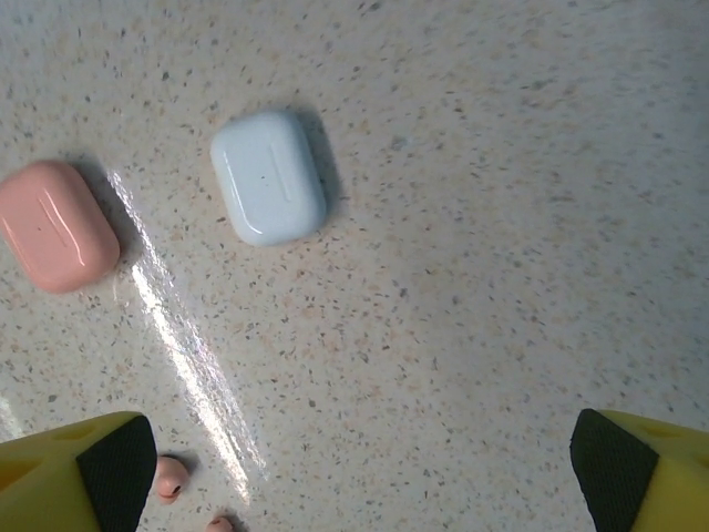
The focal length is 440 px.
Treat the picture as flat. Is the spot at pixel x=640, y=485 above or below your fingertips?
below
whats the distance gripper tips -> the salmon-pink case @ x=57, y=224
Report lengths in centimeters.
18.0 centimeters
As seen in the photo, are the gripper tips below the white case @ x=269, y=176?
yes
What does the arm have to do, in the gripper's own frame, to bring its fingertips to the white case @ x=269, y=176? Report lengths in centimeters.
left by 4.0 centimeters, up by 2.5 centimeters, forward by 12.1 centimeters
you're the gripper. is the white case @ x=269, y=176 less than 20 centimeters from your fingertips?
yes
